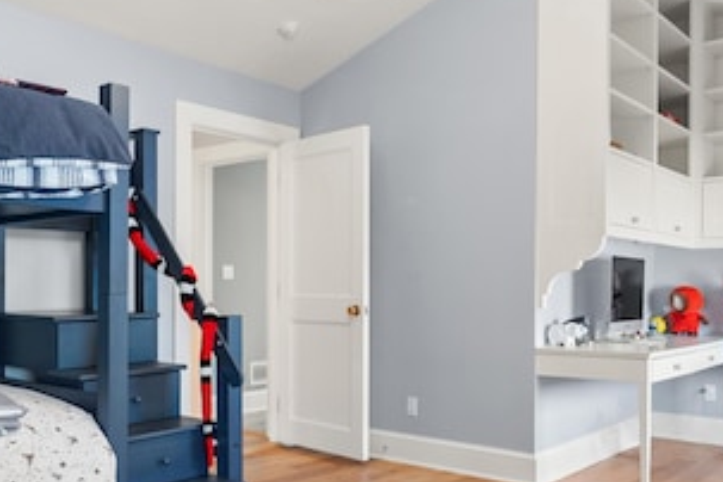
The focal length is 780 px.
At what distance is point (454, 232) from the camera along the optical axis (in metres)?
4.49

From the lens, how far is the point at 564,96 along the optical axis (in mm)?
4154

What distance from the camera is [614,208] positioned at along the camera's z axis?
13.4 feet

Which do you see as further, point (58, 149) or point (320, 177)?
point (320, 177)

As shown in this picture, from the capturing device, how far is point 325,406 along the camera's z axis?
4.70 meters

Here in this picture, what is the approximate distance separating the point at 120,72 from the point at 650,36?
9.64ft

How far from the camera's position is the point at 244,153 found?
5.44 metres

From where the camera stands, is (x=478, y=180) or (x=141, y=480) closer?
(x=141, y=480)

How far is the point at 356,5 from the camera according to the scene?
14.6 feet

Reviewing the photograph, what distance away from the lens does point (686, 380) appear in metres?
5.47

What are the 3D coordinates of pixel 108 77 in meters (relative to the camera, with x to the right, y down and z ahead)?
(-1.26, -0.80, 3.93)

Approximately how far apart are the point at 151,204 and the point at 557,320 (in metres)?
2.29

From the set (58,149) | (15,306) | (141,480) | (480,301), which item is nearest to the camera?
(58,149)

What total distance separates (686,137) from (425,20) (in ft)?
5.98

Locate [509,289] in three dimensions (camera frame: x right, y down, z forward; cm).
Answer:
(78, 27, 424)

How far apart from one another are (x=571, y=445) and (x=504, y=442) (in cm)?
47

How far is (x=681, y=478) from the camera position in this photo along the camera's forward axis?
4.33 metres

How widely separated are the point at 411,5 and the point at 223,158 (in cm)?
176

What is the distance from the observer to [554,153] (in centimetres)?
415

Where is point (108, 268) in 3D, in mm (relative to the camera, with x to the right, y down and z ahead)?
(-914, 102, 2778)

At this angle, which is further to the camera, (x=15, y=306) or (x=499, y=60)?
(x=499, y=60)

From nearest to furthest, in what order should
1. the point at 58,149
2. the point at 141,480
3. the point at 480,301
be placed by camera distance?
the point at 58,149 < the point at 141,480 < the point at 480,301

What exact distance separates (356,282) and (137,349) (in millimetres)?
1548
